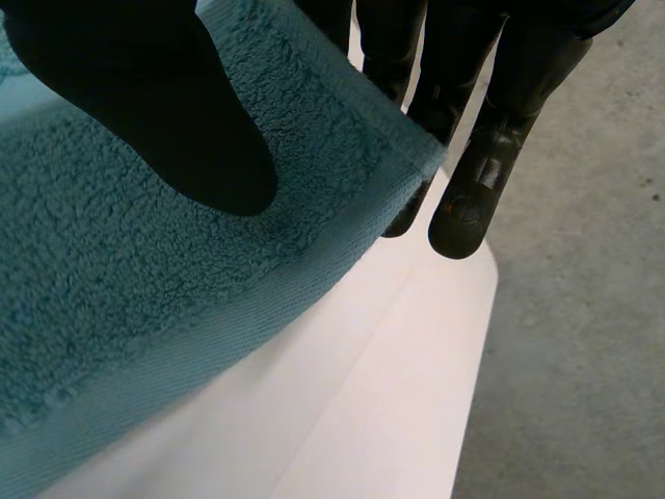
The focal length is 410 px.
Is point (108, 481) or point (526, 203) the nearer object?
point (108, 481)

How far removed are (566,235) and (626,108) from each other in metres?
0.174

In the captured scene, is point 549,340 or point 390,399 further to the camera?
point 549,340

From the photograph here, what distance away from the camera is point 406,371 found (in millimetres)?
315

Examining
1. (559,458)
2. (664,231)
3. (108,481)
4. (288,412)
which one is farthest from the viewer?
(559,458)

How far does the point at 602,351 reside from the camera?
612 millimetres

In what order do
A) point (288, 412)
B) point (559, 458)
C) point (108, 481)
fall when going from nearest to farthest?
1. point (108, 481)
2. point (288, 412)
3. point (559, 458)

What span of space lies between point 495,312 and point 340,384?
481 millimetres

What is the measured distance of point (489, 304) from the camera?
0.516 meters

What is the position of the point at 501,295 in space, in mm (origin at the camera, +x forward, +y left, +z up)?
(648, -274, -79)

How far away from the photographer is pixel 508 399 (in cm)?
71.7

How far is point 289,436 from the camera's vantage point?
0.216 m

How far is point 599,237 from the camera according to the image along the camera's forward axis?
0.553m

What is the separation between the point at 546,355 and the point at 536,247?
0.617 ft

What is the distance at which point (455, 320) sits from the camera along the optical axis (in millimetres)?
417

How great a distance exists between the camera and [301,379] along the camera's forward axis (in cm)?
23.5

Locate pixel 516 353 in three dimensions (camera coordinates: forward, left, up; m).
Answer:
(0.675, -0.312, -0.179)

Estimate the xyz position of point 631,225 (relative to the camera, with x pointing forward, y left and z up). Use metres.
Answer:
(0.531, -0.396, 0.028)

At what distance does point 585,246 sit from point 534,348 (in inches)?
7.53

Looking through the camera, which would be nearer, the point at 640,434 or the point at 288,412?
the point at 288,412

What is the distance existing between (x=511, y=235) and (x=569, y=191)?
0.318 ft

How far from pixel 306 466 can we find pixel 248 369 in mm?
61

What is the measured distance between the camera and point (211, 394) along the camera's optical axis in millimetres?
195
